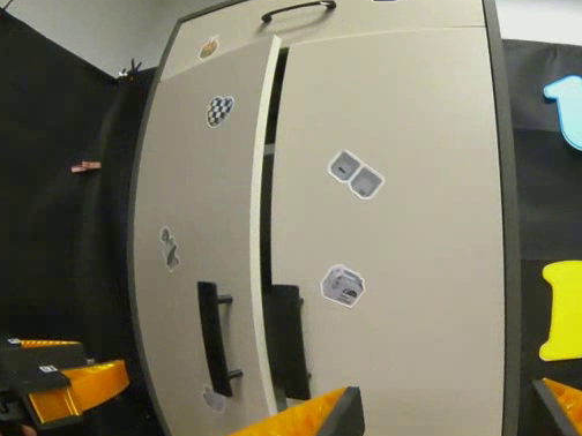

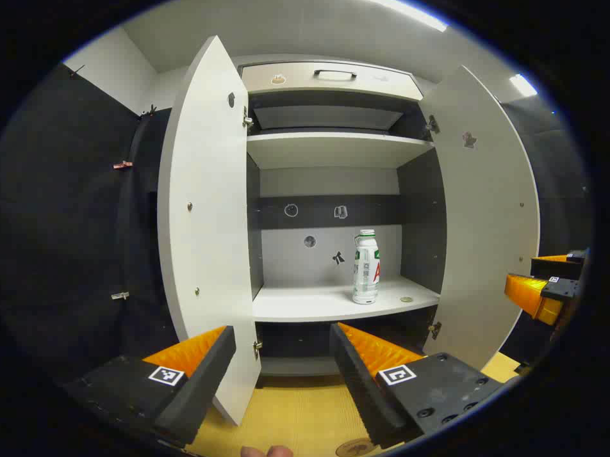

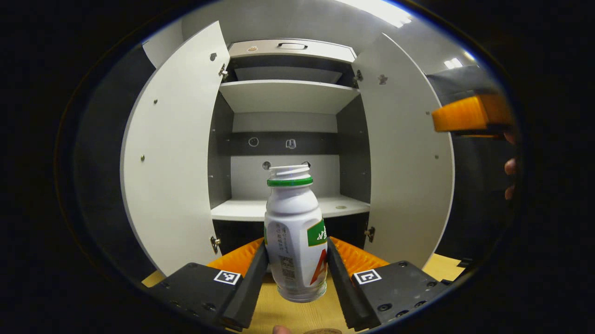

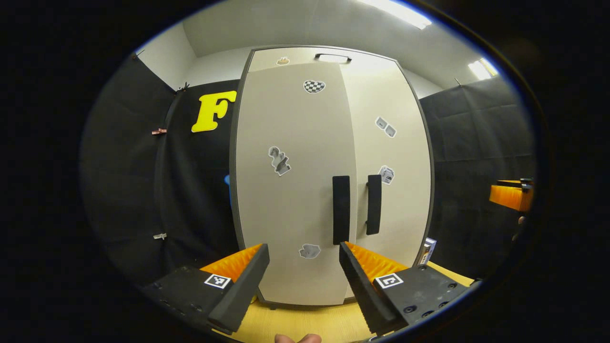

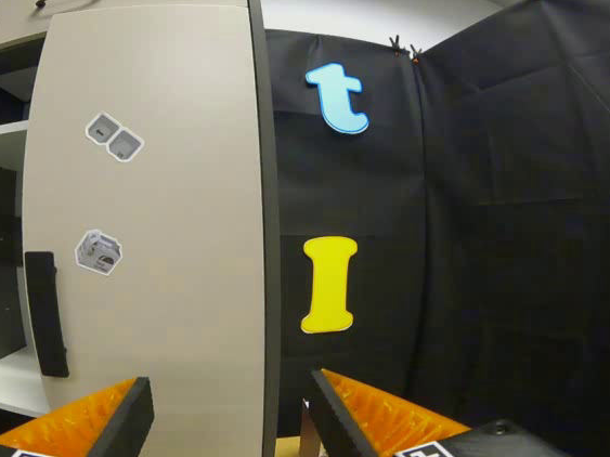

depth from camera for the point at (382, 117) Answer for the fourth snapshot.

~32.2 cm.

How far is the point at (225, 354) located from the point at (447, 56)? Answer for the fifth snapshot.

~122.8 cm.

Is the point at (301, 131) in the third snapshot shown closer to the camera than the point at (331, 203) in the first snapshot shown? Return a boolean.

False

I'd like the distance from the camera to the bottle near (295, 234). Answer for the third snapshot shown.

~10.4 cm.

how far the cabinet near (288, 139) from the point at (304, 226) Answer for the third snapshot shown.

~56.8 cm.

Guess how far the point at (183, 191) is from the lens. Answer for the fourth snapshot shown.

~67.0 cm.

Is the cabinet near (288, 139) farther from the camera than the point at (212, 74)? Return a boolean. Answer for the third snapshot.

True

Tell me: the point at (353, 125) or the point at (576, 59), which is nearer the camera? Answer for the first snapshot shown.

The point at (353, 125).

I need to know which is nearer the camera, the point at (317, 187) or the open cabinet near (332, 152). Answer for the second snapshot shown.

The open cabinet near (332, 152).

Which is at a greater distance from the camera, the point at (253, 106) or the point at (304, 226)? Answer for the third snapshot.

The point at (253, 106).

